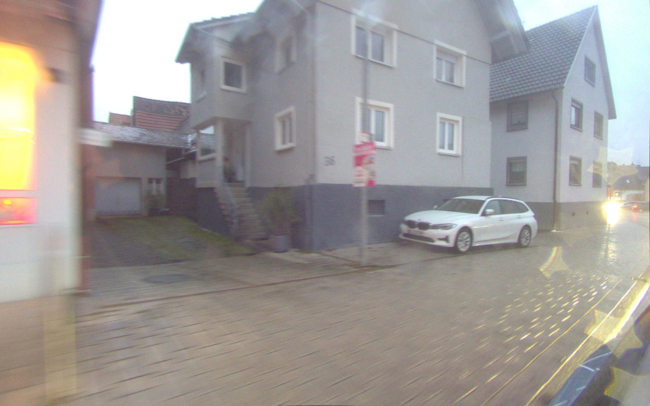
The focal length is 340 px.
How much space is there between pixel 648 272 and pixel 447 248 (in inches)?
154

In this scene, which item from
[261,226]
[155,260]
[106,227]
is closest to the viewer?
[155,260]

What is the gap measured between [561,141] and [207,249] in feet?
53.7

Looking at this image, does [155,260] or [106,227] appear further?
[106,227]

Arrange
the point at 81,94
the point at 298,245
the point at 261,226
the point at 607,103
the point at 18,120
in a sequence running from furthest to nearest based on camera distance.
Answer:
the point at 607,103, the point at 261,226, the point at 298,245, the point at 81,94, the point at 18,120

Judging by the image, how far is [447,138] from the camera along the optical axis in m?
11.5

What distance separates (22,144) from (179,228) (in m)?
10.3

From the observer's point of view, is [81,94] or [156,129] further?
[156,129]

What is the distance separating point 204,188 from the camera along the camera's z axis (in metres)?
13.5

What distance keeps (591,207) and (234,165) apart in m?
18.8

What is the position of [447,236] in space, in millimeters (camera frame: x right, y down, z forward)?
(3113, 887, 8243)

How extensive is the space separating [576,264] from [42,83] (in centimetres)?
1001

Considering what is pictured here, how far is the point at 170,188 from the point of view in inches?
773

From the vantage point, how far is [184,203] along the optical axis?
17548 mm

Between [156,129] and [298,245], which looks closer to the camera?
[298,245]

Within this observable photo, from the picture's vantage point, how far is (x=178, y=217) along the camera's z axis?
58.6 feet

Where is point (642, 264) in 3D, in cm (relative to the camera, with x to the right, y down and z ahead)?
(757, 147, 790)

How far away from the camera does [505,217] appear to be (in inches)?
364

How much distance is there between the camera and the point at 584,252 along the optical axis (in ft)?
29.7

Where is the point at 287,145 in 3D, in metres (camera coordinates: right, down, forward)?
(-1.01, -1.57, 10.35)

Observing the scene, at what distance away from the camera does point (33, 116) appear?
4.03 m

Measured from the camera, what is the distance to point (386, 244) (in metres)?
9.40

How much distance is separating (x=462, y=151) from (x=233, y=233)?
27.1 ft
